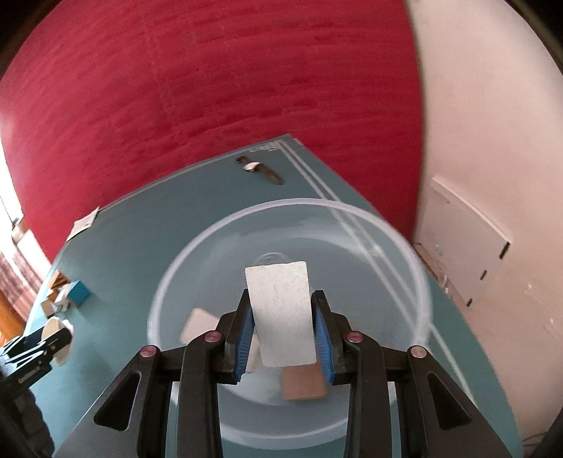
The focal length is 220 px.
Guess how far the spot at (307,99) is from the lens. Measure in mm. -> 498
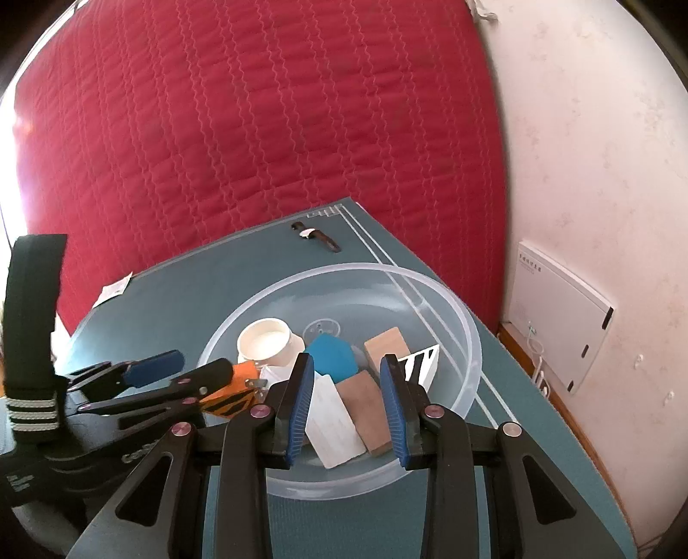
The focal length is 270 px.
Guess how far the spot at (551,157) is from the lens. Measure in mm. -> 464
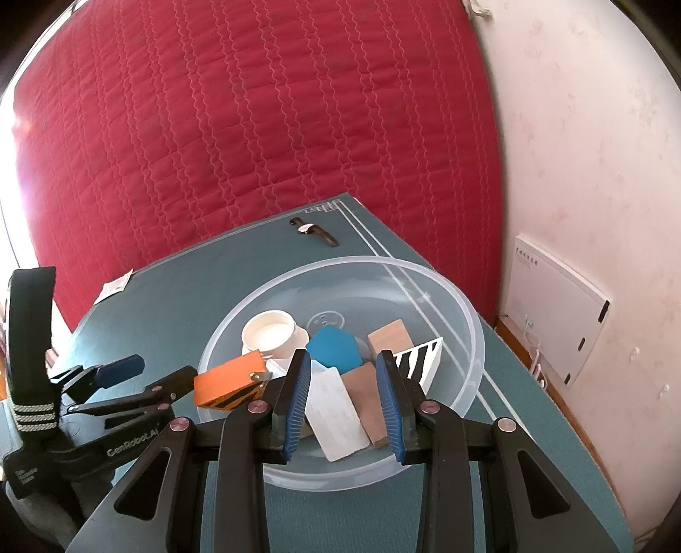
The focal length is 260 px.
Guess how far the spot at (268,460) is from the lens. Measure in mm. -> 66
